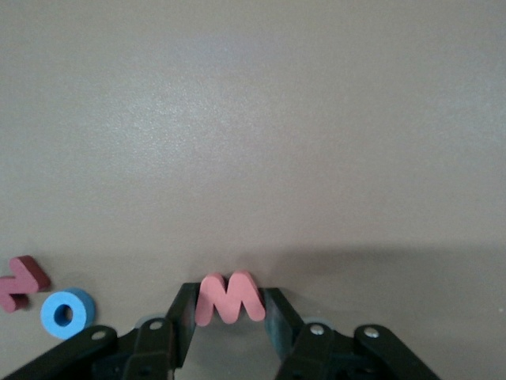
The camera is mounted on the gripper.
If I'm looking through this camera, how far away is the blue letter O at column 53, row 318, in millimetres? 157 mm
